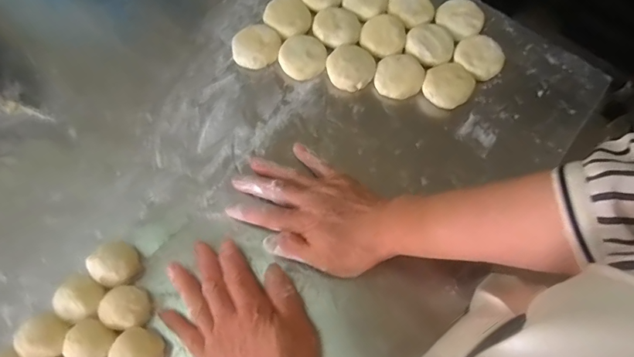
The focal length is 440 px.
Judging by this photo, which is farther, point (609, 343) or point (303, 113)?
point (303, 113)

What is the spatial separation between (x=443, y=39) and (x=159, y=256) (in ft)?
1.346

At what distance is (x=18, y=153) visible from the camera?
1.603 ft

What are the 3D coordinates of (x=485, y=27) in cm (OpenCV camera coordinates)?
(21.5, -19.3, 55.7)

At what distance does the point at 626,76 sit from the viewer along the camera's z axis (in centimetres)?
137.6

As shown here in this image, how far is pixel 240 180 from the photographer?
0.469m

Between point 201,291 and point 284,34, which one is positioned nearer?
point 201,291

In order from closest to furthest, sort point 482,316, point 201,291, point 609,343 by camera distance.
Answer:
1. point 609,343
2. point 482,316
3. point 201,291

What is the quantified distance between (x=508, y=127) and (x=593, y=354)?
0.353m

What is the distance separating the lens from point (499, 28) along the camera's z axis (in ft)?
1.833

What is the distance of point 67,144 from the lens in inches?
19.49

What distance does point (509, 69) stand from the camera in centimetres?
53.8

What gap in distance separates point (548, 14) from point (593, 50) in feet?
0.622

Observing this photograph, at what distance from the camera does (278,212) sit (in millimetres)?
430

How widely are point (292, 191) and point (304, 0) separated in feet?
0.844

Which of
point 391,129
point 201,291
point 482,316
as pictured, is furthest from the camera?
point 391,129

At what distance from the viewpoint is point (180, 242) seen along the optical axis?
462 millimetres

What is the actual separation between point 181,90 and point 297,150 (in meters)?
0.161

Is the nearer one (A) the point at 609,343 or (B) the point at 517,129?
(A) the point at 609,343

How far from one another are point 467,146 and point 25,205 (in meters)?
0.492

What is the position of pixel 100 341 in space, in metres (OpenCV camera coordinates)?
(-0.202, 0.152, 0.406)

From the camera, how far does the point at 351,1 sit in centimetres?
55.0

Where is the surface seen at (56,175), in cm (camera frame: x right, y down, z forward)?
(-28.8, -0.3, 48.2)
